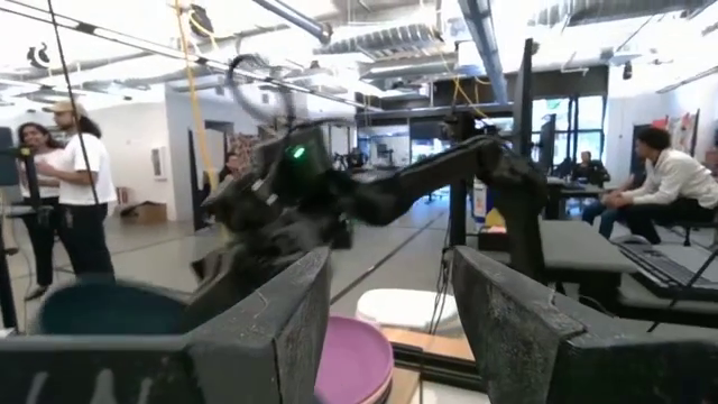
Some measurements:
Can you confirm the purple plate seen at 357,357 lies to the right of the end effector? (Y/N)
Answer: N
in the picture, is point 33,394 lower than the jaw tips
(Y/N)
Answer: Y
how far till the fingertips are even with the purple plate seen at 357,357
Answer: 23.6 cm
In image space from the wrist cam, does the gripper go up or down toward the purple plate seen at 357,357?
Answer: down
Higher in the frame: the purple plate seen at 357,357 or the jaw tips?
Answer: the jaw tips
